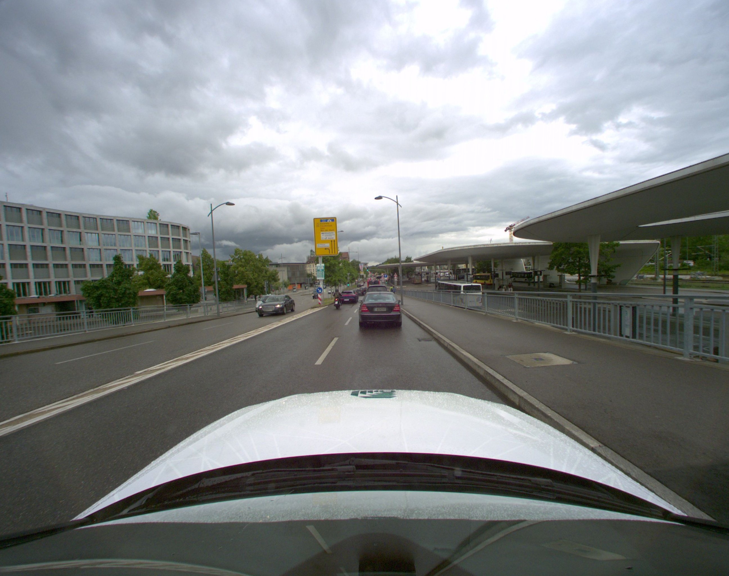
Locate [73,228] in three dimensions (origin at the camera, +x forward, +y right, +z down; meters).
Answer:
(61.13, -66.43, -12.82)

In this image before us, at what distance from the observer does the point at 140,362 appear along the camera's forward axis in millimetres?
6333

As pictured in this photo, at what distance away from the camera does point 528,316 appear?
8661mm

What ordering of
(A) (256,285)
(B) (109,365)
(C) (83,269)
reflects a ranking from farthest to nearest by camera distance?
(C) (83,269) → (A) (256,285) → (B) (109,365)

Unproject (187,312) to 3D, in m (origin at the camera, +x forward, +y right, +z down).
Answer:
(20.01, -13.36, 1.87)

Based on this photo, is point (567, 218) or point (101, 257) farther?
point (101, 257)

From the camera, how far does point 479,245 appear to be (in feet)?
111

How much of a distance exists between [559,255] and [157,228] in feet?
294

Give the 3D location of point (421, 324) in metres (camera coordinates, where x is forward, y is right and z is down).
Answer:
(10.44, 1.97, 1.46)

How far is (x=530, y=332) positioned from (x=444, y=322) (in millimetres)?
3253

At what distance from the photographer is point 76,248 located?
6099 centimetres

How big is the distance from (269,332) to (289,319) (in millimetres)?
4785

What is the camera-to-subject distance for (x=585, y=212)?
520 inches

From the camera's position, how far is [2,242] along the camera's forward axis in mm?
51109

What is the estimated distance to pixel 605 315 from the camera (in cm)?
572

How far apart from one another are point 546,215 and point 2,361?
2229 cm

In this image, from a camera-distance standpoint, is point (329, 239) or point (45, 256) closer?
point (329, 239)

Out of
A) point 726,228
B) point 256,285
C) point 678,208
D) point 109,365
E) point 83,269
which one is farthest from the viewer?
point 83,269

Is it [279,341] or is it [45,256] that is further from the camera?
[45,256]

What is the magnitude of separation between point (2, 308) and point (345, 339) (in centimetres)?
1353

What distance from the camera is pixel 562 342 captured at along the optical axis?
5.76 m

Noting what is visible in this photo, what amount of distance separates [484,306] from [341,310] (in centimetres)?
992

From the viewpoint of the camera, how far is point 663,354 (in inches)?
549
